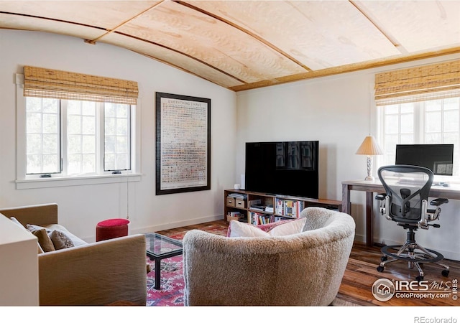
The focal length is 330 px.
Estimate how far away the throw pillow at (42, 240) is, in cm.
198.3
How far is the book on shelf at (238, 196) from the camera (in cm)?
520.7
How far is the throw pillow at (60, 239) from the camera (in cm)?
209.2
